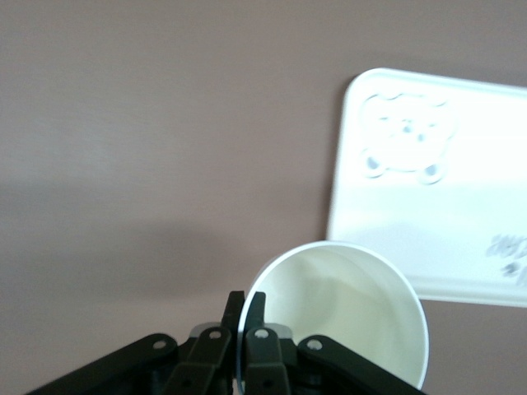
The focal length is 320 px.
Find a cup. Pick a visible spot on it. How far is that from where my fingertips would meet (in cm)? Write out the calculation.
Where the fingertips would meet: at (246, 321), depth ≈ 16.4 cm
Cup: at (335, 290), depth ≈ 19.6 cm
Forward = object depth - fingertip depth = 19.6 - 16.4 = 3.2 cm
Right of the fingertips ≈ 5.3 cm
Down from the fingertips ≈ -0.8 cm
Total distance = √(forward² + right² + down²) = √(3.2² + 5.3² + (-0.8)²) = 6.2 cm
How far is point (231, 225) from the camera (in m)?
0.314
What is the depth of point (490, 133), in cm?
32.5
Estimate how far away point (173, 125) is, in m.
0.302
